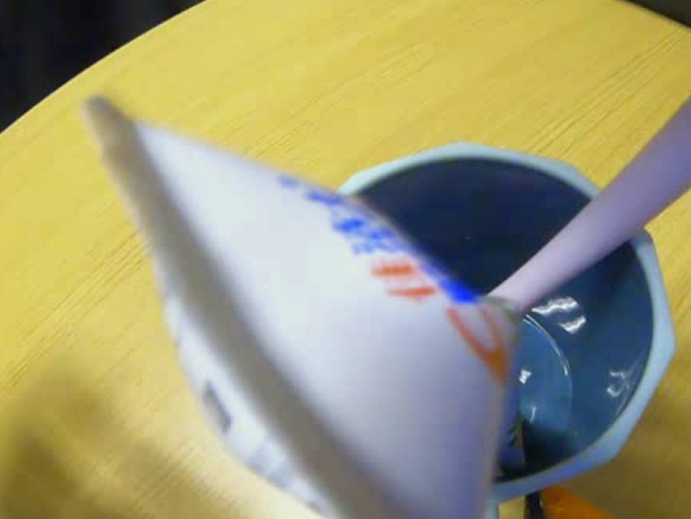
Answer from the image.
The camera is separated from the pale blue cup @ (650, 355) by 0.07 m.
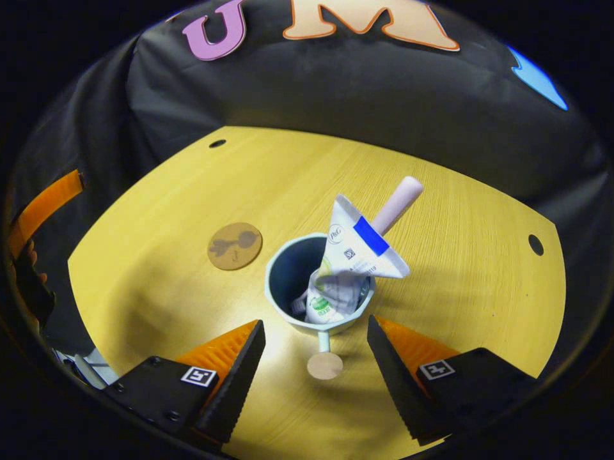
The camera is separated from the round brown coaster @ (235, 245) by 0.27 m.
